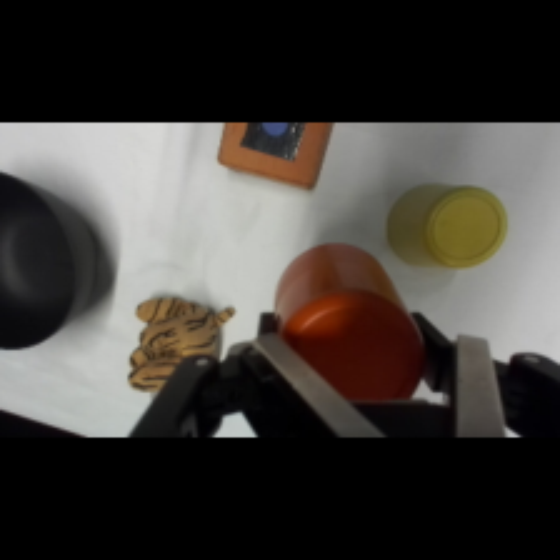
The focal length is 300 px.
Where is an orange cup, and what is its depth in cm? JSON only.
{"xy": [336, 306], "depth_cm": 11.9}
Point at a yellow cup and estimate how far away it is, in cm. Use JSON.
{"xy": [448, 226], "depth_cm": 20.3}
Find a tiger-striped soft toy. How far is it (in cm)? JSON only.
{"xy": [176, 331], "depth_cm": 27.5}
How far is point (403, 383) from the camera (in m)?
0.124
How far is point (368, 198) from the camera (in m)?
0.293
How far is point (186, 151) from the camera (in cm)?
30.7
